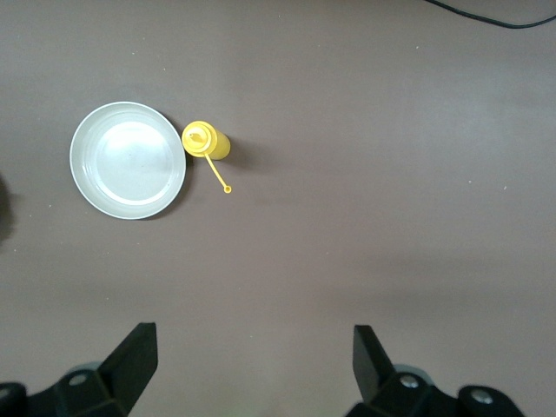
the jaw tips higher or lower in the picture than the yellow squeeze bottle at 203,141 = lower
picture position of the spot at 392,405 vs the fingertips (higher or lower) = lower
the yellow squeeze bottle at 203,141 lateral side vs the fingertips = left
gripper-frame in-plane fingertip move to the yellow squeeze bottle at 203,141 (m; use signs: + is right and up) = -0.087, 0.117
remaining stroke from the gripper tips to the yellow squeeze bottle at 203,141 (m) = 0.295
